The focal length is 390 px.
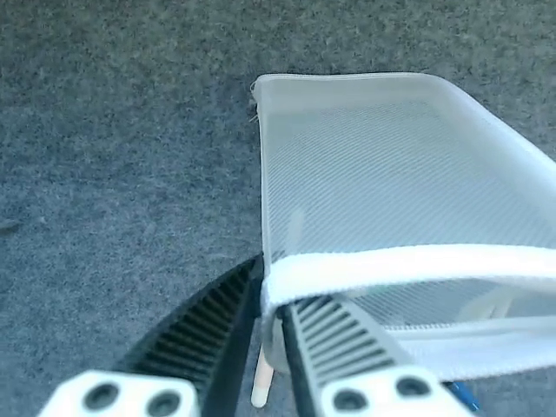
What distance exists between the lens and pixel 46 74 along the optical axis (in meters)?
0.30

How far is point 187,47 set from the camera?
0.975ft

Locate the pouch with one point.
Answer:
(382, 173)

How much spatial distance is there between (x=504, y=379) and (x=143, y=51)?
0.35 metres

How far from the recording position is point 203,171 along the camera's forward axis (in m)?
0.29

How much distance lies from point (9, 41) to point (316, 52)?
0.791ft

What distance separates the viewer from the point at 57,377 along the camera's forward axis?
28.8 centimetres

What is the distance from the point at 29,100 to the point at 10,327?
17.3cm

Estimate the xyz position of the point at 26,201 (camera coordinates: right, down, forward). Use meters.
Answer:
(-0.190, -0.006, 0.298)

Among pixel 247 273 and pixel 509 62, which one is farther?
pixel 509 62

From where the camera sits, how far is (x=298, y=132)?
0.829ft

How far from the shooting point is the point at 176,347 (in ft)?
0.29

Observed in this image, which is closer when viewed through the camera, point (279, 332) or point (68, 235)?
point (279, 332)

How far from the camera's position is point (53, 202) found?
0.30 m

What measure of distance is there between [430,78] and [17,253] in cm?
33.0

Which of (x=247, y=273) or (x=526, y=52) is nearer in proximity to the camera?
(x=247, y=273)

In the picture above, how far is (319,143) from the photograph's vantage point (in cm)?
24.2

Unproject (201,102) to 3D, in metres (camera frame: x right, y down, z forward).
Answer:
(-0.057, -0.080, 0.294)
